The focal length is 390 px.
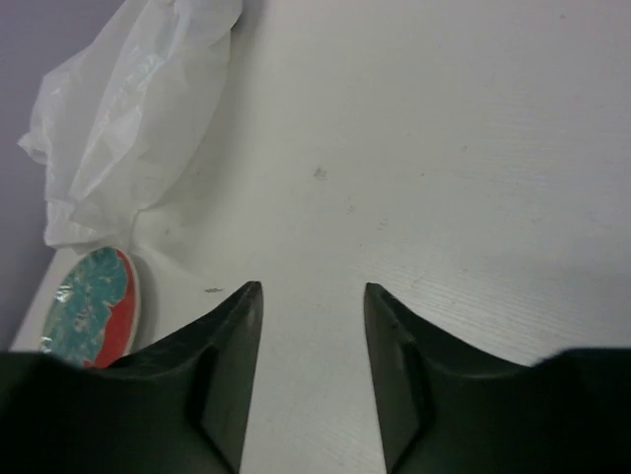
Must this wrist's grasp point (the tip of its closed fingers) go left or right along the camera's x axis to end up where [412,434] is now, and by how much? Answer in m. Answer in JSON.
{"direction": "right", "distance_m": 0.020}

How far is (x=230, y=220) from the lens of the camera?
44.2 cm

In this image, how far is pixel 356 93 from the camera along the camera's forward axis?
404 mm

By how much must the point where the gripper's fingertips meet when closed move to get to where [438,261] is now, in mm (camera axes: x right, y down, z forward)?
(99, -1, 155)

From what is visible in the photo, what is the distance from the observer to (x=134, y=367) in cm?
6.7

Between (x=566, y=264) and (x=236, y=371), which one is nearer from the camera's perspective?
(x=236, y=371)

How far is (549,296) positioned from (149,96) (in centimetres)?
41.7

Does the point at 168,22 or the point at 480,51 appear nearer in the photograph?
the point at 480,51

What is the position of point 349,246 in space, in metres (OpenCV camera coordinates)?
(0.034, 0.010, 0.348)

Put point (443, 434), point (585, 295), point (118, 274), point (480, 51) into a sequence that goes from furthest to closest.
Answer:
1. point (118, 274)
2. point (480, 51)
3. point (585, 295)
4. point (443, 434)

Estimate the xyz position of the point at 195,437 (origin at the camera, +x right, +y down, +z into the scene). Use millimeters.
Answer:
(-21, 37, 70)

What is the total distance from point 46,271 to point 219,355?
78.0cm

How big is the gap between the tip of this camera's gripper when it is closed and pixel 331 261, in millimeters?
205

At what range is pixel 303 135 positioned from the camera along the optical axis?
0.424 metres

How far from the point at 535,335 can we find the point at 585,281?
0.153 feet

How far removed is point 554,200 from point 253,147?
0.317 m

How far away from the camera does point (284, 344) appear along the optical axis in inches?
13.87

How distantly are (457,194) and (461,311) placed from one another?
0.095 metres

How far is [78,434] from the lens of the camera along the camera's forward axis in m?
0.041

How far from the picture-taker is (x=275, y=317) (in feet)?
1.205

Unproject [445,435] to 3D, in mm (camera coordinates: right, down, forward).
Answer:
(21, 31, 60)

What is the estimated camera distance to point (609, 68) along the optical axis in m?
0.285

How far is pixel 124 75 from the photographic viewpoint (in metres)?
0.444

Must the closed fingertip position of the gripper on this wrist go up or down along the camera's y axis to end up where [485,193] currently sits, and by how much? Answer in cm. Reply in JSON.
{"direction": "up", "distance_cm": 5.4}

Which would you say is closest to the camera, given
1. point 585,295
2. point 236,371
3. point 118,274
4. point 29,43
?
point 236,371

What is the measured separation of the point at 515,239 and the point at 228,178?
0.320 meters

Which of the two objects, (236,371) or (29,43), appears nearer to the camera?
(236,371)
